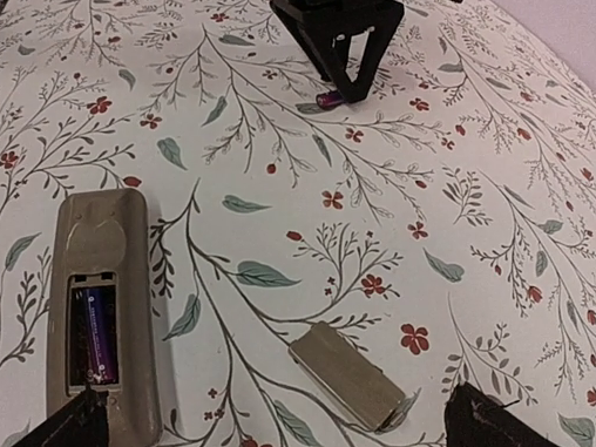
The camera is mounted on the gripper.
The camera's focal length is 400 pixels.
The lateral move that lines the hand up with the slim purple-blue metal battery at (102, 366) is 70 millimeters left.
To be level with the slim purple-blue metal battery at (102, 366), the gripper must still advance 42 millimeters.
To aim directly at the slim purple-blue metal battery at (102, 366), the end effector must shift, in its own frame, down.
